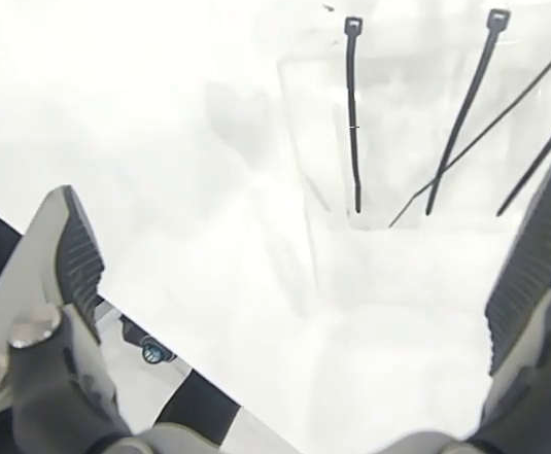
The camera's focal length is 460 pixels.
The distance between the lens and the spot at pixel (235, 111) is 7 inches.
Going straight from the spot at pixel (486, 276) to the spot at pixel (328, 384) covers 4 inches.
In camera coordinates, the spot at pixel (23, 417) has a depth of 3 inches.
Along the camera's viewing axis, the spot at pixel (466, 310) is 8 inches out.
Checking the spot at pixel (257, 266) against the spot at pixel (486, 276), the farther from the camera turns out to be the spot at pixel (257, 266).
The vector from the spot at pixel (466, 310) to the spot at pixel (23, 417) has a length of 7 inches.
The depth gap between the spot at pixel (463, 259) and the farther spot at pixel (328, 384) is 3 inches.
